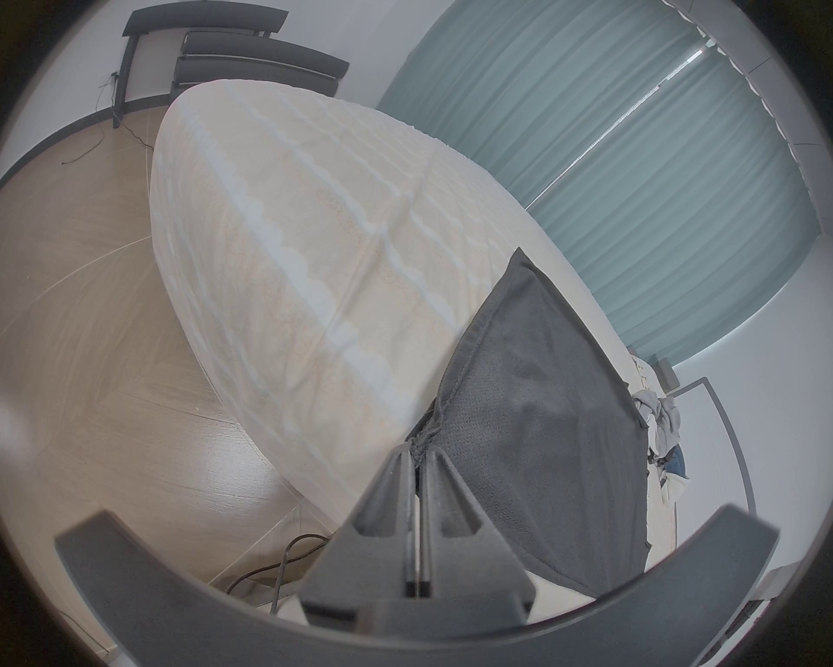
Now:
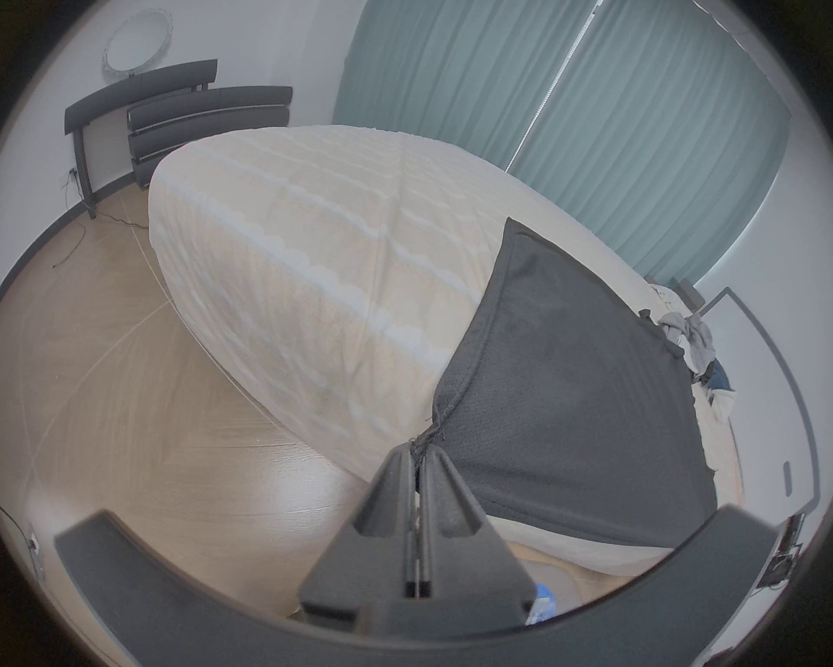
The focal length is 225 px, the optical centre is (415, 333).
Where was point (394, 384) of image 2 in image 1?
[337, 417]
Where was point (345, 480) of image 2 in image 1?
[275, 476]
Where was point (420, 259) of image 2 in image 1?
[412, 274]
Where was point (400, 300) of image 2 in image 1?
[373, 318]
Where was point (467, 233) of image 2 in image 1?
[473, 259]
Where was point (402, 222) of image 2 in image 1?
[406, 226]
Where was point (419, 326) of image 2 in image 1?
[386, 356]
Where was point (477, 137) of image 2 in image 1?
[509, 168]
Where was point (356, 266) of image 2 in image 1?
[335, 262]
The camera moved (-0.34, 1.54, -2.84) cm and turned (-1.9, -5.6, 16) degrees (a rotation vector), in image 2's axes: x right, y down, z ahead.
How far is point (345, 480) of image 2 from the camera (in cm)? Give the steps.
In image 1: (275, 476)
Lens distortion: too large to triangulate
Depth: about 40.3 cm
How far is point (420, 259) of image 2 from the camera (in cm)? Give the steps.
In image 1: (412, 274)
Lens distortion: small
Corrected for the turn = (412, 274) rotated by (1.9, 5.6, -16) degrees = (416, 266)
Disparity in y = 266 - 259 = 7 px, too small to triangulate
Depth: about 19.3 cm
